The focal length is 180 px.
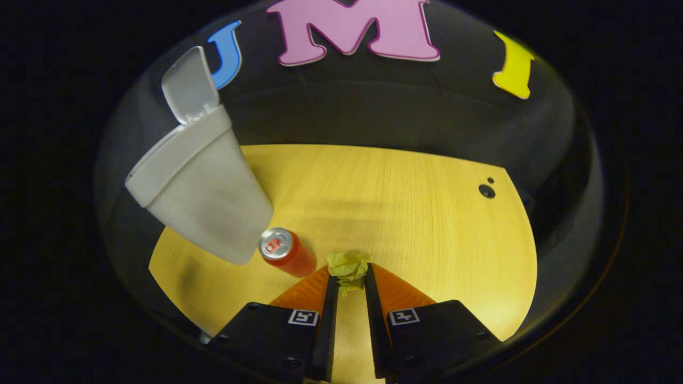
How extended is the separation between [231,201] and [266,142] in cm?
47.9

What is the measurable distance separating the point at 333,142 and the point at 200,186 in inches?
18.35

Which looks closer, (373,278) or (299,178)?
(373,278)

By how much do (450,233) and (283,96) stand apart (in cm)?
60.3

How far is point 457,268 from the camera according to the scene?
0.233 meters

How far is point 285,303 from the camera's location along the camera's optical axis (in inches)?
3.16

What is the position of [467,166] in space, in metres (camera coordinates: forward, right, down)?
(0.445, 0.406, -0.115)

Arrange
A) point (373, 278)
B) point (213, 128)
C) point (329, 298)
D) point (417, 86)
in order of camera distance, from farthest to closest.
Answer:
point (417, 86) > point (213, 128) > point (373, 278) > point (329, 298)

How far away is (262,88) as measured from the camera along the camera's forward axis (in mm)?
379

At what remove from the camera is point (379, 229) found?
309mm

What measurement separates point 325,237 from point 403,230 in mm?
147

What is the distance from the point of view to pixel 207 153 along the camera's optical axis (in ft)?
0.525

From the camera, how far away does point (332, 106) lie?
0.435 m

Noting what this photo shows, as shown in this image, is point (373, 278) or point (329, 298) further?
point (373, 278)

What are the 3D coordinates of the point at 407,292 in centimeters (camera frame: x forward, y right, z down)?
(9.2, 4.3, 7.3)

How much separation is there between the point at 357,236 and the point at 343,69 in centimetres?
45.1

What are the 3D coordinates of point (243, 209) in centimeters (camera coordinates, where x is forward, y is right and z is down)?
(25.4, -17.2, 2.5)

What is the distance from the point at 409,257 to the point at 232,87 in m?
0.738

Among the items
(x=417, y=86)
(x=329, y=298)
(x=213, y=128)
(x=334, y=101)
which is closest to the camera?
(x=329, y=298)

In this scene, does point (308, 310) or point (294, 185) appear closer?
point (308, 310)

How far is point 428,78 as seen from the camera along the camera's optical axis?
0.938 ft

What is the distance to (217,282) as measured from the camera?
0.241 meters

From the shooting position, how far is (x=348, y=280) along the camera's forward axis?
0.401ft
